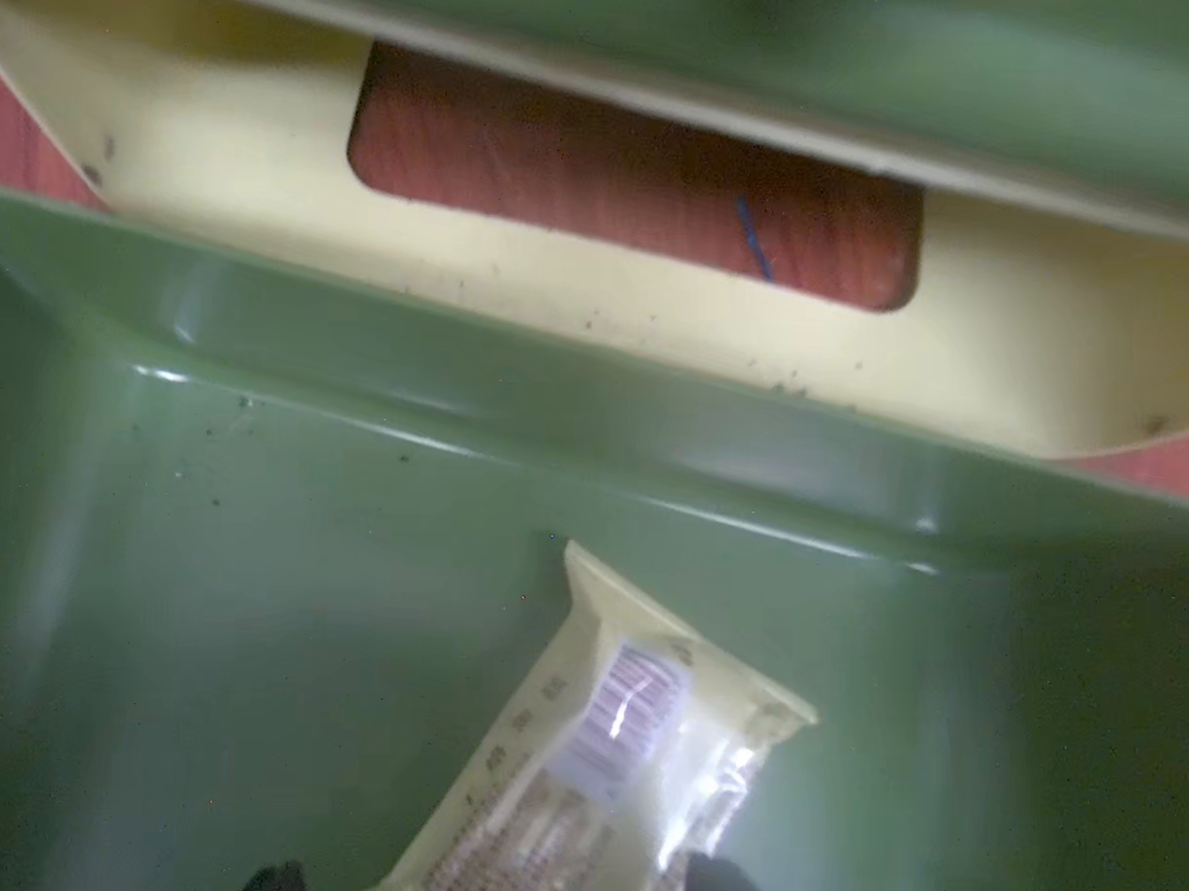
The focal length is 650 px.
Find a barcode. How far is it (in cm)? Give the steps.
Location: (639, 694)
Opposite edges: (582, 793), (663, 659)
Size in the image = sqrt((663 - 582)^2 + (793 - 659)^2) = 157 px
True size ≈ 2.7 cm
Depth = focal length * true size / size in the image = 650 * 2.7 / 157 = 11.2 cm
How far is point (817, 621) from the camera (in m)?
0.133
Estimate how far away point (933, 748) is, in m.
0.130
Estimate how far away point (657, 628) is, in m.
0.122
